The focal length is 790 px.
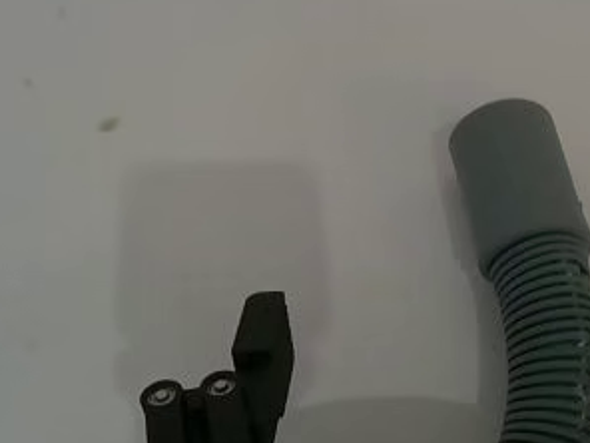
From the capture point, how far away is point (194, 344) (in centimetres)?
18.9

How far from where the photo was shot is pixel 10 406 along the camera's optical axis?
186 mm

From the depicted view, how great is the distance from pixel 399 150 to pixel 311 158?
0.02 m

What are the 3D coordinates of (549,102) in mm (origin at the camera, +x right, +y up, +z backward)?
(73, 34, -217)

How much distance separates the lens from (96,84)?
0.23 m

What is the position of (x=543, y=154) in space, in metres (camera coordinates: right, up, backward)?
(0.056, 0.015, -0.172)

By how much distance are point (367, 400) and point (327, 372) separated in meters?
0.01

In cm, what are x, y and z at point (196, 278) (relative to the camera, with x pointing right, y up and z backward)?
(-2.3, -1.4, -19.7)

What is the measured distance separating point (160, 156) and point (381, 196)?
59 mm

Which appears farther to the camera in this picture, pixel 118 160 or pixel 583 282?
pixel 118 160

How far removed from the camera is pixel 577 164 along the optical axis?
207 millimetres

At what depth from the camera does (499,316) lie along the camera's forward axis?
18.8 centimetres

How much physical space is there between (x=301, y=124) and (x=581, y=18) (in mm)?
94

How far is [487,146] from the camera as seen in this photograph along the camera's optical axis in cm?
17.7

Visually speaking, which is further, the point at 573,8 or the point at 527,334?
the point at 573,8

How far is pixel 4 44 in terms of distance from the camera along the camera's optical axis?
23.7cm

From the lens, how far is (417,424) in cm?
17.6

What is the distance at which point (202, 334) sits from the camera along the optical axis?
0.19 m

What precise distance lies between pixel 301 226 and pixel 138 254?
0.04 meters

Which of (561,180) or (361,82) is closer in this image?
(561,180)

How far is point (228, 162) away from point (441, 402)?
84 millimetres
